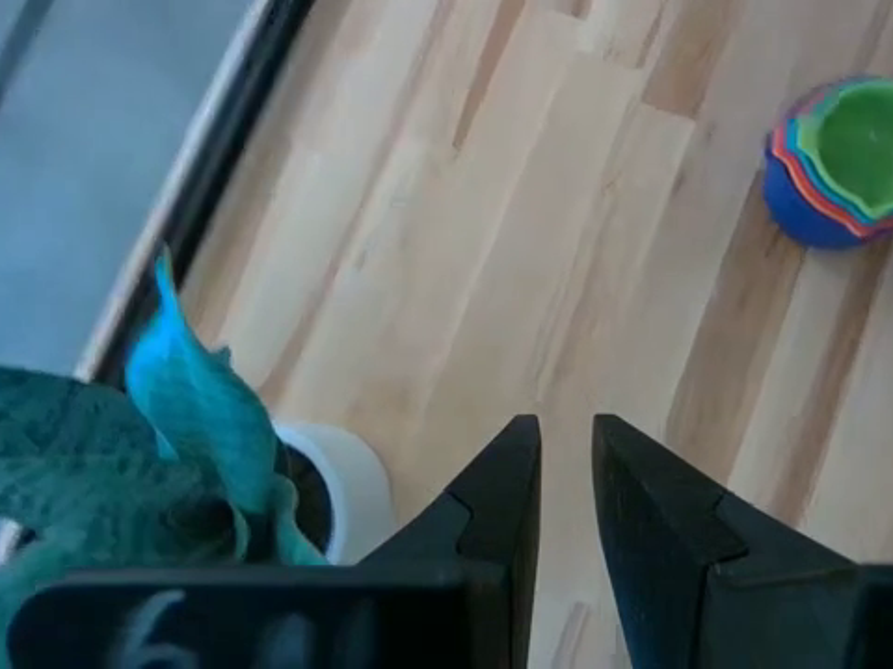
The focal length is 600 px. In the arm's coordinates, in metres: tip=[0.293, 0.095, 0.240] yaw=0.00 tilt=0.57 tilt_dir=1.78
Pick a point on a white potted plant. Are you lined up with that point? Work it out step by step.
White potted plant: pixel (198, 467)
Going straight down, the gripper lands at: (592, 460)
Gap right in the image ≈ -0.148 m
Gap up in the image ≈ -0.004 m
Image right, in the arm's axes = (cos(yaw), sin(yaw)) = (cos(0.00), sin(0.00)) = (1.000, 0.000)
Image up, in the arm's axes = (-sin(yaw), cos(yaw)) = (0.000, 1.000)
Move = gap right · image right + gap up · image up = -0.148 · (1.000, 0.000) + (-0.004) · (0.000, 1.000) = (-0.148, -0.004) m
New position = tip + move = (0.293, 0.095) + (-0.148, -0.004) = (0.145, 0.091) m
Distance to move = √((-0.148)² + (-0.004)²) = 0.148 m
Lined up (within 0.02 m)? 0.148 ≥ 0.02, so no
